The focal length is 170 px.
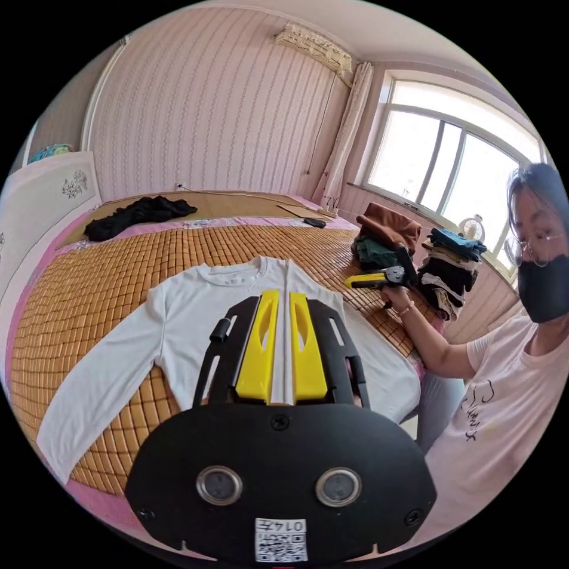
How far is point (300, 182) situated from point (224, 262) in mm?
2024

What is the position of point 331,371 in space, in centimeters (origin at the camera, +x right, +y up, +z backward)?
(2.1, -3.8, -6.6)

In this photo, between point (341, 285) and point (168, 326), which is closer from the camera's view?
point (168, 326)

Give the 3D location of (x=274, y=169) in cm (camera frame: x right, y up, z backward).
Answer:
(-12.9, 139.7, -177.8)

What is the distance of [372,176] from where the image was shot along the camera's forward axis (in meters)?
1.843

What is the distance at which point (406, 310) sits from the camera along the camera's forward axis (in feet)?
1.407

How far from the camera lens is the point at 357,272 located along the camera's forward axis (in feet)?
2.266

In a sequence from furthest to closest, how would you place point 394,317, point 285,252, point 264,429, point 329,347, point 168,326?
point 285,252 → point 394,317 → point 168,326 → point 329,347 → point 264,429

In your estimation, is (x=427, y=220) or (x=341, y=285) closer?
(x=341, y=285)

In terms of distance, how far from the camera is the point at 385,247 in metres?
0.649

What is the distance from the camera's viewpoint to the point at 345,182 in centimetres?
197.9

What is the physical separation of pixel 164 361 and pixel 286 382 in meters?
0.217

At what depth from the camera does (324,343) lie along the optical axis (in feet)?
0.262

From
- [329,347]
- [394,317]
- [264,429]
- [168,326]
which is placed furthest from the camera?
[394,317]

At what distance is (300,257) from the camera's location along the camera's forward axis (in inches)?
26.75

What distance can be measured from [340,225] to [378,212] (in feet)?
1.989

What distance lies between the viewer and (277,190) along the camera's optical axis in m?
1.977

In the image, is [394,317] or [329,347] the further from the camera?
[394,317]

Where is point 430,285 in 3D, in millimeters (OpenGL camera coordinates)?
(684, 1, -610)

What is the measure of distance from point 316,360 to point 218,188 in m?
2.027

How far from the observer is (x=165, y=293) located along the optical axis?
1.131ft

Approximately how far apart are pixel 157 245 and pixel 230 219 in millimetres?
448

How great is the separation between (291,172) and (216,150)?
97.0cm
